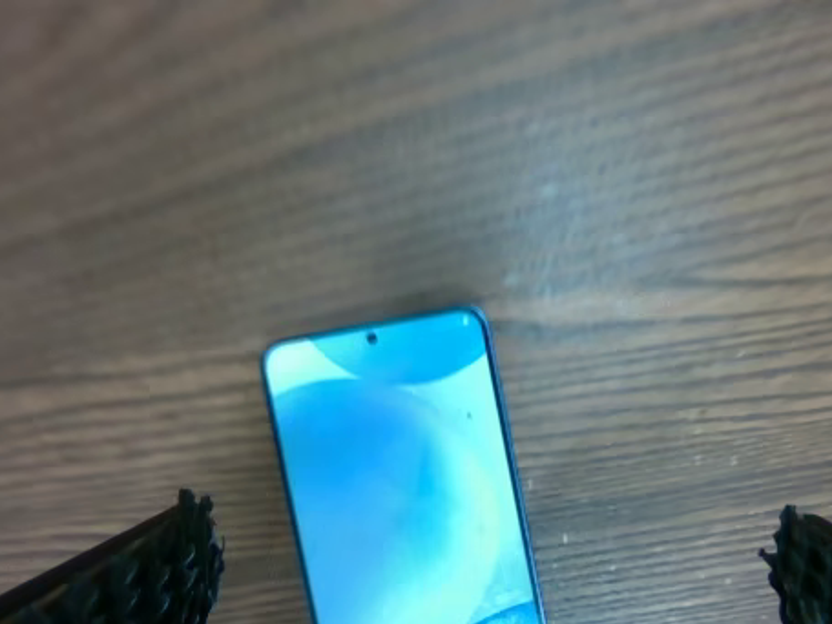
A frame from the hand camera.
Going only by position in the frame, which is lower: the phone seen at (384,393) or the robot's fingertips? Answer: The robot's fingertips.
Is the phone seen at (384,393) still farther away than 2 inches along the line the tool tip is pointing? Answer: Yes.
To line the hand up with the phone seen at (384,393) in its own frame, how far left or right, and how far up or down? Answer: 1.5 inches to the left / 1.2 inches down.
